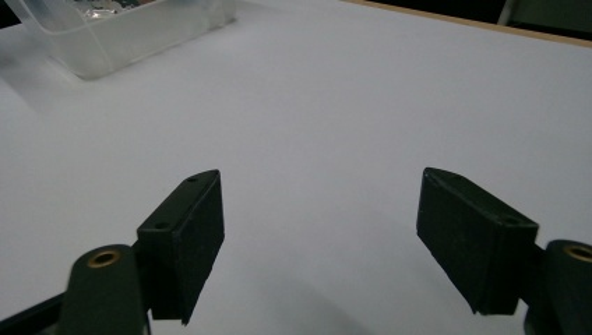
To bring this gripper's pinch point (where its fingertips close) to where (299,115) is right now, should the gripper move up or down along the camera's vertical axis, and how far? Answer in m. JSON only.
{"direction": "up", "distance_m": 0.049}

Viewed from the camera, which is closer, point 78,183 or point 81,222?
point 81,222

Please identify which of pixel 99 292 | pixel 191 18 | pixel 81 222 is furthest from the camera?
pixel 191 18

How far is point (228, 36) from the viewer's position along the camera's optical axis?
0.371 metres

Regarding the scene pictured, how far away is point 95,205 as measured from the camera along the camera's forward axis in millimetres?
192

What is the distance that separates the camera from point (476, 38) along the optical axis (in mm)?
323

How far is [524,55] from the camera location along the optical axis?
0.951 ft

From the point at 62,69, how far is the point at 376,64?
1.132 ft

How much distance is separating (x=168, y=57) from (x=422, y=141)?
0.933 ft

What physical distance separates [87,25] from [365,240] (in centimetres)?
31.4

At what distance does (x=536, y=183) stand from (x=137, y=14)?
1.219ft

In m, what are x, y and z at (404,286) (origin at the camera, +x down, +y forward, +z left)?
(0.056, 0.143, -0.051)

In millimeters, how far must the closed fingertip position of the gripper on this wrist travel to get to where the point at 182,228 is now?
57

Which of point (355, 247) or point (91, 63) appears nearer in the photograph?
point (355, 247)

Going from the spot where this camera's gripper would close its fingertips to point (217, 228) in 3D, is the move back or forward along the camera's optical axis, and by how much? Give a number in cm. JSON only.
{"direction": "back", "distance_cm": 2.2}

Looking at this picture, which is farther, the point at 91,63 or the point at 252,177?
the point at 91,63

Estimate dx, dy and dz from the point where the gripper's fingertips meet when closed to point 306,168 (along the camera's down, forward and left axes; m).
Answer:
(-0.006, 0.091, 0.001)

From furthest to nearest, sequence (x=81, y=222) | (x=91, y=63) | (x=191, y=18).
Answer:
(x=191, y=18)
(x=91, y=63)
(x=81, y=222)

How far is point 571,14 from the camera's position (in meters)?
1.239

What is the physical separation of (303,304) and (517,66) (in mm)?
287

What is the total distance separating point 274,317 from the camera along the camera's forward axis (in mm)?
137

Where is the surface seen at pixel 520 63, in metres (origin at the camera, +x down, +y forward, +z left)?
(-0.096, 0.279, -0.208)

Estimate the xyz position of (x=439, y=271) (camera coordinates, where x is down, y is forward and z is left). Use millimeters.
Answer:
(51, 146, -70)

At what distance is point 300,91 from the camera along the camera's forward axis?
27.1 centimetres

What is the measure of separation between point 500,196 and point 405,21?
0.903 feet

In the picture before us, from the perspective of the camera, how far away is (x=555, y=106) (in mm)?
230

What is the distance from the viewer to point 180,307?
0.225 ft
